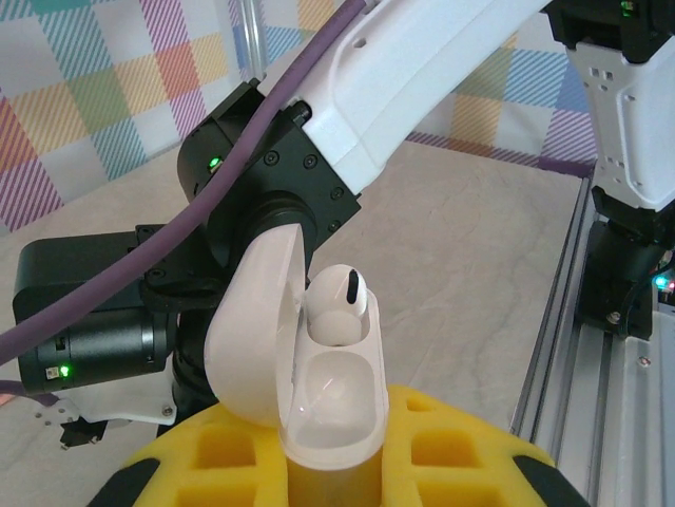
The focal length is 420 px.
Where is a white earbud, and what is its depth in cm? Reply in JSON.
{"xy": [335, 296], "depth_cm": 9.7}
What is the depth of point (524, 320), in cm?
44.6
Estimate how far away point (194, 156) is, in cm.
19.5
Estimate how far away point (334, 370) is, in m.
0.084
